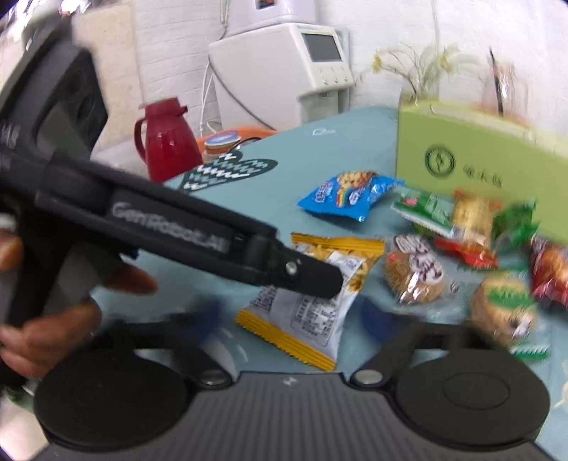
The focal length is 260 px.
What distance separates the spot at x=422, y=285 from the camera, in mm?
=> Its depth is about 143 mm.
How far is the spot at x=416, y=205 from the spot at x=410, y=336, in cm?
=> I'd say 14.5 cm.
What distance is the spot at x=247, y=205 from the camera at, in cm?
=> Around 28.0 cm.
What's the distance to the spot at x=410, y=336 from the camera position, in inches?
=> About 2.9 in from the camera.
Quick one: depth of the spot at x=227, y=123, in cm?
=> Depth: 92.6 cm.
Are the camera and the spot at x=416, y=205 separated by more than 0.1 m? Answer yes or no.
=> yes
